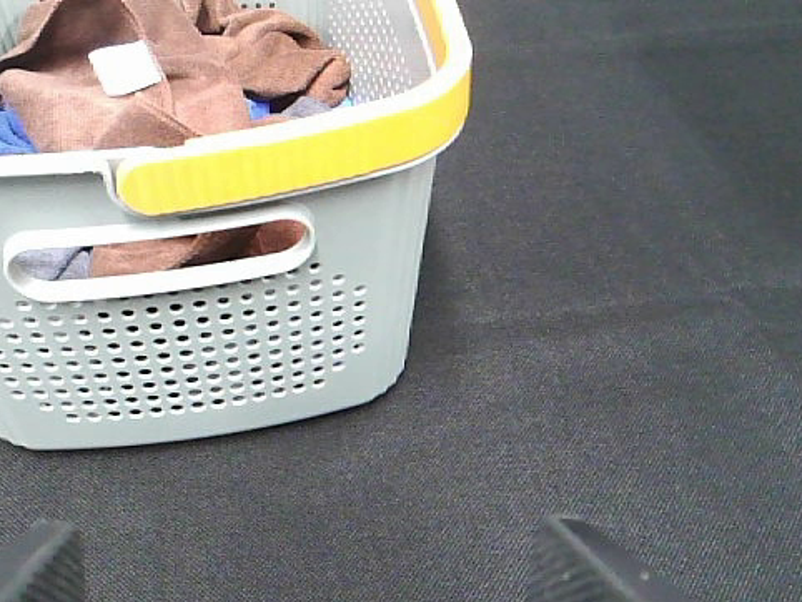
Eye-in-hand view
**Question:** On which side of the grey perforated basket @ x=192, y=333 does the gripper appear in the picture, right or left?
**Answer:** right

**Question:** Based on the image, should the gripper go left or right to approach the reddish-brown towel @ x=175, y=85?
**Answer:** left

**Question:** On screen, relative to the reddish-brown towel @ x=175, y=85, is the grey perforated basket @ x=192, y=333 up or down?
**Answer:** down

